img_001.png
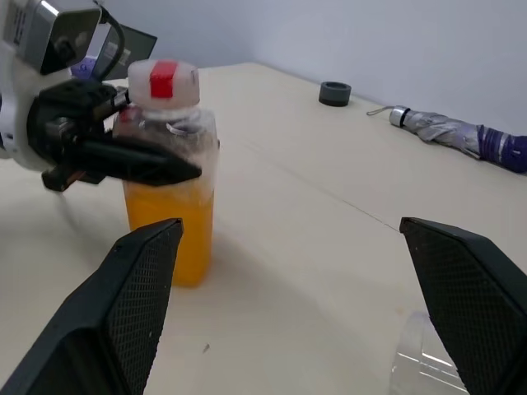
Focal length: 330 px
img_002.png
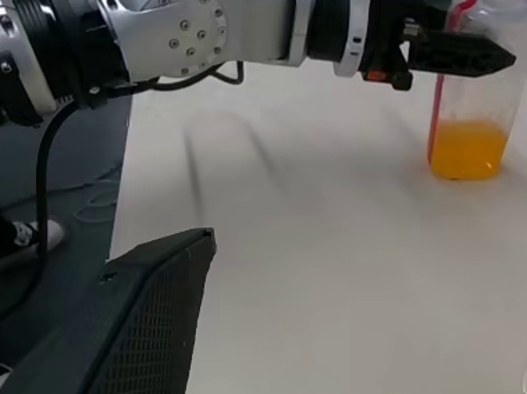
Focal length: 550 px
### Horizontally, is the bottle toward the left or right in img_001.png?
Left

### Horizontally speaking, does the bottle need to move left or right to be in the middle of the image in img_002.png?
Left

